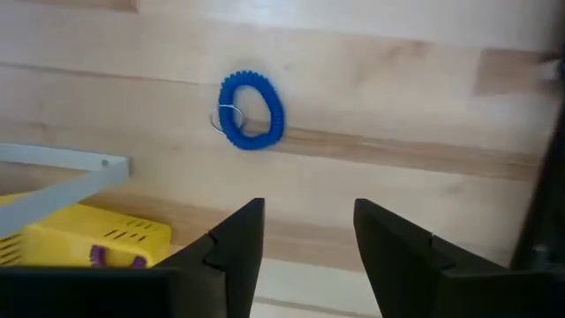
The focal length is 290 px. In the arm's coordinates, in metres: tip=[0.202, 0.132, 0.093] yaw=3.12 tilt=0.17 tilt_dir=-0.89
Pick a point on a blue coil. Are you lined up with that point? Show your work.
Blue coil: at (252, 109)
Going straight down, the gripper lands at: (312, 152)
Gap right in the picture: about -0.045 m
Gap up in the picture: about 0.031 m
Picture right, in the arm's axes = (cos(yaw), sin(yaw)) = (cos(3.12), sin(3.12)) = (-1.000, 0.022)
Picture up, in the arm's axes = (-sin(yaw), cos(yaw)) = (-0.022, -1.000)
Move = gap right * picture right + gap up * picture up = -0.045 * (-1.000, 0.022) + 0.031 * (-0.022, -1.000) = (0.044, -0.032) m
New position = tip + move = (0.202, 0.132) + (0.044, -0.032) = (0.246, 0.100) m
Distance to move = sqrt(0.044^2 + (-0.032)^2) = 0.054 m
Lined up (within 0.02 m)? 0.054 >= 0.02, so no
